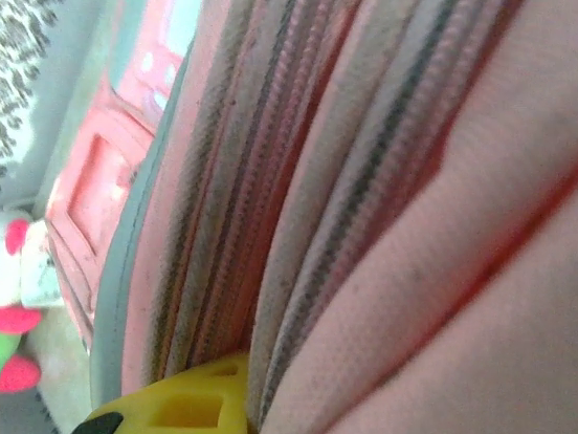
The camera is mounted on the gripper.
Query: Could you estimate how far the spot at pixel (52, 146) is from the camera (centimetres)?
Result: around 47.6 centimetres
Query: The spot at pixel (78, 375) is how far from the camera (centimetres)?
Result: around 40.6 centimetres
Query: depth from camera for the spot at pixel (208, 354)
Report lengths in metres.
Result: around 0.078 metres
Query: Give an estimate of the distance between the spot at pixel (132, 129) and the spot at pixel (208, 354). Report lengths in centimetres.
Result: around 23.0 centimetres
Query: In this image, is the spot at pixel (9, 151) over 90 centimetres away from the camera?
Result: no
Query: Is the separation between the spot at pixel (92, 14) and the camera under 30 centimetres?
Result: no
